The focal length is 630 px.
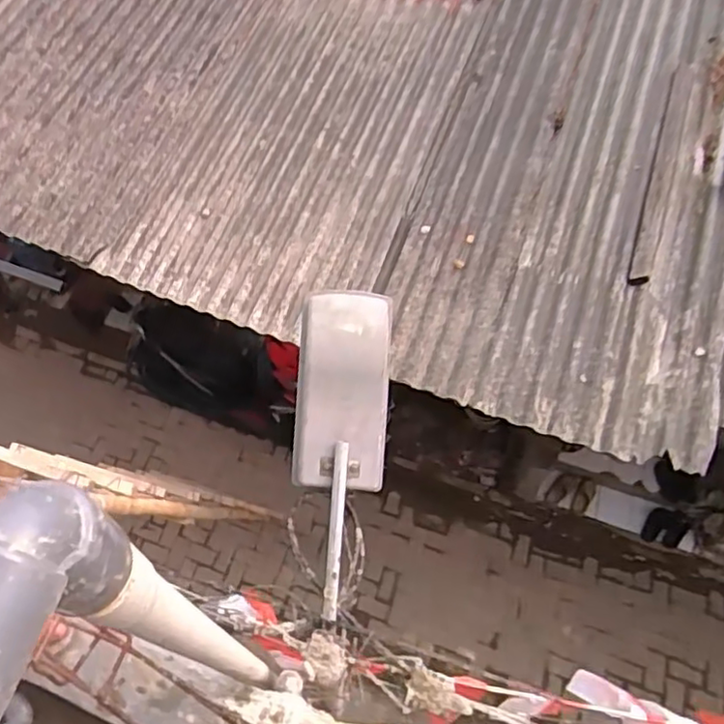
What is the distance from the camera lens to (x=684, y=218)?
6.850 feet

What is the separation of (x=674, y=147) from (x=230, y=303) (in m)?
1.591

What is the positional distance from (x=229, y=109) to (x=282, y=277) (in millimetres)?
708

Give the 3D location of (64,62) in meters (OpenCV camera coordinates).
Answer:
(-1.127, -1.137, 2.224)

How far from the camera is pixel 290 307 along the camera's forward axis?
196.9 cm

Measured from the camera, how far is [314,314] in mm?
976

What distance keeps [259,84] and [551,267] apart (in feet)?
3.973

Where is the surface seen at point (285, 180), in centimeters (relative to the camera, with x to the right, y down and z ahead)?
(-27.1, -64.1, 217.5)

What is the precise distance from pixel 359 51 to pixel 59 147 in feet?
3.943

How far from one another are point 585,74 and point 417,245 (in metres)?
0.940

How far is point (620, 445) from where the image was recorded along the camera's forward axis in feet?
6.073

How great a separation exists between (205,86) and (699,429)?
6.549 feet

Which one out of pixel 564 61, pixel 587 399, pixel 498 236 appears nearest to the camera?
pixel 587 399

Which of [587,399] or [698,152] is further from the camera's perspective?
[698,152]

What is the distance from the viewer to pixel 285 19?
244.5 centimetres

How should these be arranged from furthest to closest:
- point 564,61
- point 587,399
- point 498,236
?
point 564,61 → point 498,236 → point 587,399

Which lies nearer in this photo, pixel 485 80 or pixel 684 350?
pixel 684 350

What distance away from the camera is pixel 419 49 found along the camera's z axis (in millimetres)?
2435

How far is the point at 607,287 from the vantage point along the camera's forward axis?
2036mm

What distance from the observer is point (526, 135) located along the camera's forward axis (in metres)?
2.255

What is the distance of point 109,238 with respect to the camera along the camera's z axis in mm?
2038

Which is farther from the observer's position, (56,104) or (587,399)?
(56,104)

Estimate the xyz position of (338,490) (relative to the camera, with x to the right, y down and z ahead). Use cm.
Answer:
(-3.8, 19.0, 95.3)
